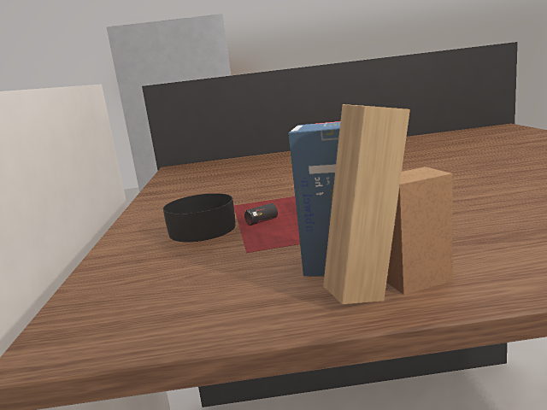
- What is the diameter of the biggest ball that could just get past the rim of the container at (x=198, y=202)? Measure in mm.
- 111 mm
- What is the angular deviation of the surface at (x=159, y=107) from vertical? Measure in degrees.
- 0°
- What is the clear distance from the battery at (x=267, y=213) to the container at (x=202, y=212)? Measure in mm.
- 15 mm
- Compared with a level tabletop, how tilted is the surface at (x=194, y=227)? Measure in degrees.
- 88°
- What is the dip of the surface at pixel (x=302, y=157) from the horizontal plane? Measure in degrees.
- 90°
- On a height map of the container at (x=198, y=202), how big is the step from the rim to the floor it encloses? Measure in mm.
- 44 mm
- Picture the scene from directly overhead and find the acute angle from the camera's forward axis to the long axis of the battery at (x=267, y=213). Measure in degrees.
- 59°
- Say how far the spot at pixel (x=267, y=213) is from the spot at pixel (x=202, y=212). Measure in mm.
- 114 mm
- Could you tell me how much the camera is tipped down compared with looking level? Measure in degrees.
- 16°
